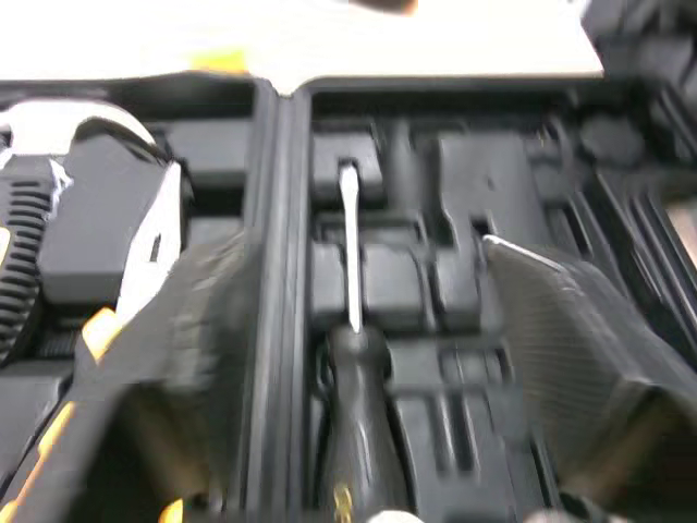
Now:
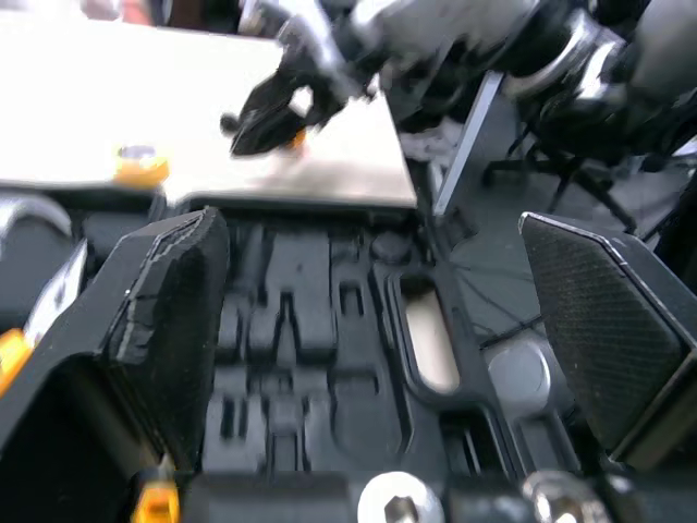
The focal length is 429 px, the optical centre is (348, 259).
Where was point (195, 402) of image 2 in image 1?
on the gripper
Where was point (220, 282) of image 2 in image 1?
on the gripper
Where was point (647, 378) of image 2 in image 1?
on the gripper
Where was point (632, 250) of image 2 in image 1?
on the gripper
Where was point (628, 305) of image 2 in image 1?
on the gripper
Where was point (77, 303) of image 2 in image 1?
on the gripper
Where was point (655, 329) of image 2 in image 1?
on the gripper
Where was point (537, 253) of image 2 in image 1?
on the gripper
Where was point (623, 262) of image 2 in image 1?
on the gripper
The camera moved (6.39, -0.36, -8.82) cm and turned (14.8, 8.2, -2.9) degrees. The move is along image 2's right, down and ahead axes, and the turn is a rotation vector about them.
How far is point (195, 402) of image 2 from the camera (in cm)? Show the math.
Match in image 1: it moves with the camera, so can't triangulate
Depth by eye ≈ 7.2 cm
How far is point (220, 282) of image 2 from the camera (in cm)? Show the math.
Match in image 1: it moves with the camera, so can't triangulate
Depth by eye ≈ 9.1 cm
